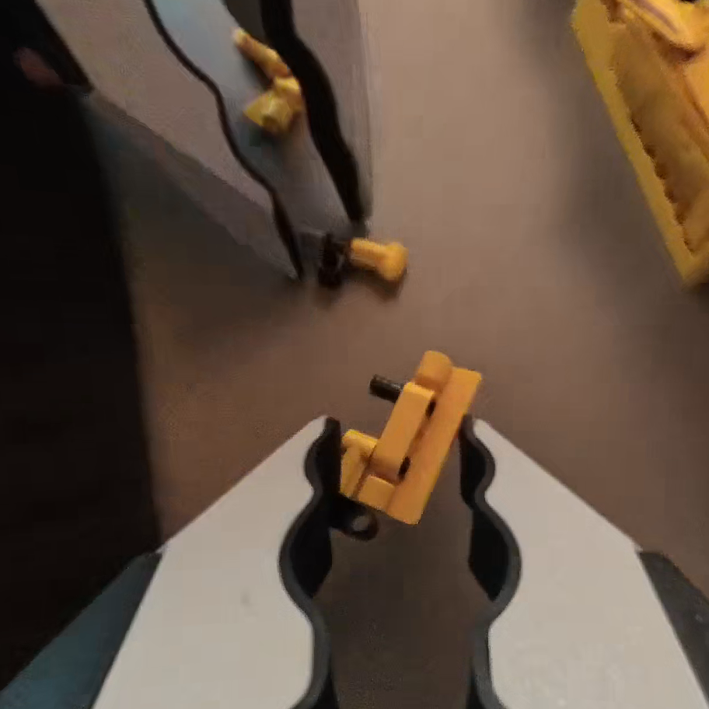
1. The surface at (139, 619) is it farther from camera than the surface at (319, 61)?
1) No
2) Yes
1)
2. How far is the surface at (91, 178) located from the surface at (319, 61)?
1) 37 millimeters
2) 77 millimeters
2)
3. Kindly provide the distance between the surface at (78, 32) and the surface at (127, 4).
12 millimeters.
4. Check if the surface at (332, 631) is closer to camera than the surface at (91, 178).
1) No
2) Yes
2)
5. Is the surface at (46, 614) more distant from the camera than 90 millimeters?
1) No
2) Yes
2)
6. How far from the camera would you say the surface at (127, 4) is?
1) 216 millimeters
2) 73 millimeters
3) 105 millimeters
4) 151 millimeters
4)
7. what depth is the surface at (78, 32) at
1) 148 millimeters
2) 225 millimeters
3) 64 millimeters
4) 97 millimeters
1)
